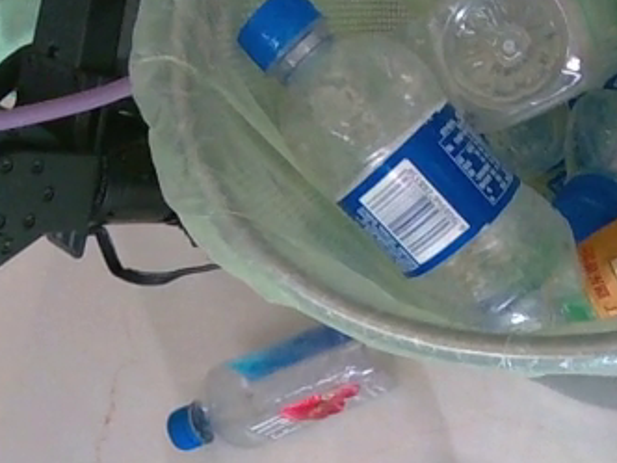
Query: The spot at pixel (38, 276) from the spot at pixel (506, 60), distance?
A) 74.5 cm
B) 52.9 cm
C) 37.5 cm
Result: B
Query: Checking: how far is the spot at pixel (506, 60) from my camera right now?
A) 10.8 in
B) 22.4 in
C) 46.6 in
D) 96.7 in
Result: A
